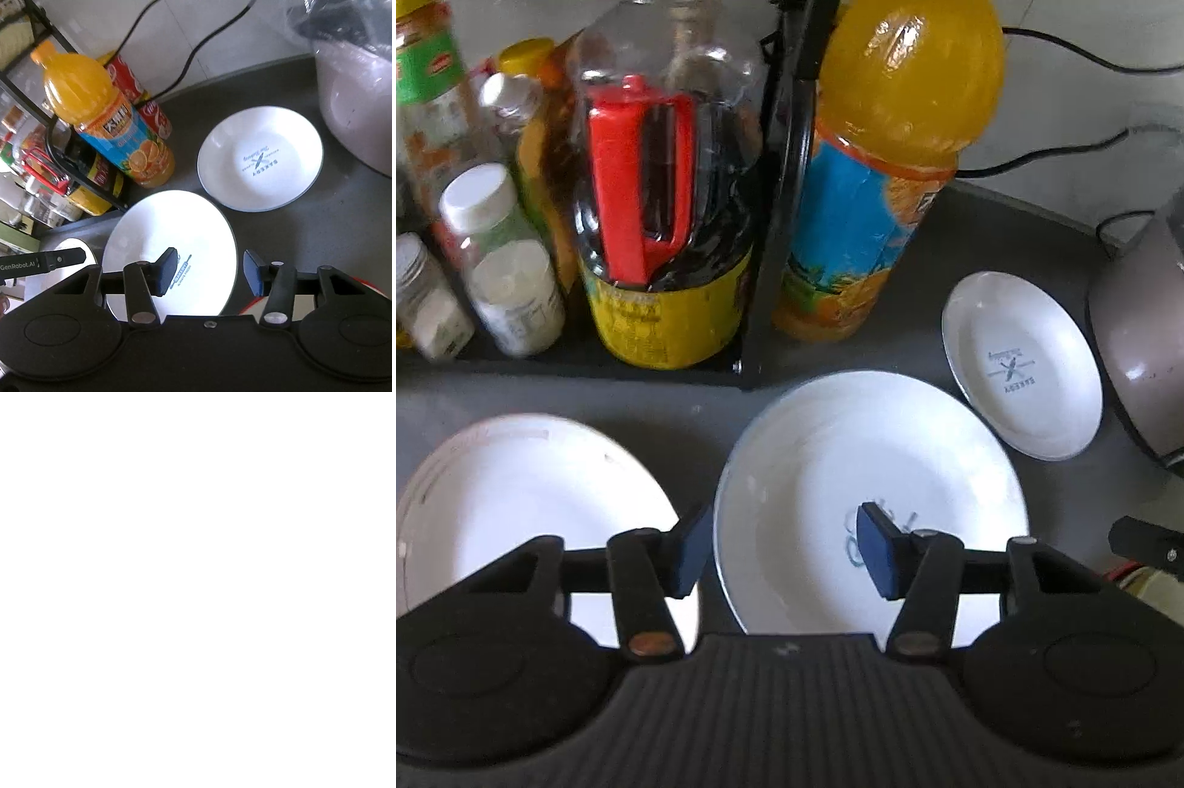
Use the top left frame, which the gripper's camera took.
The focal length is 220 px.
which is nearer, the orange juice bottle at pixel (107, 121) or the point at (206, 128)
The orange juice bottle at pixel (107, 121).
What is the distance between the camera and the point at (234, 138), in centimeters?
Roughly 34.1 cm.
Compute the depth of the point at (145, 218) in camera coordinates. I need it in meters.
Roughly 0.331 m.
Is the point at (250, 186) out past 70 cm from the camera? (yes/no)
No.
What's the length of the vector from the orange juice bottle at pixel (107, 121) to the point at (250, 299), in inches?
Roughly 10.8 in.
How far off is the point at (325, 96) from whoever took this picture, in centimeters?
Roughly 23.5 cm.
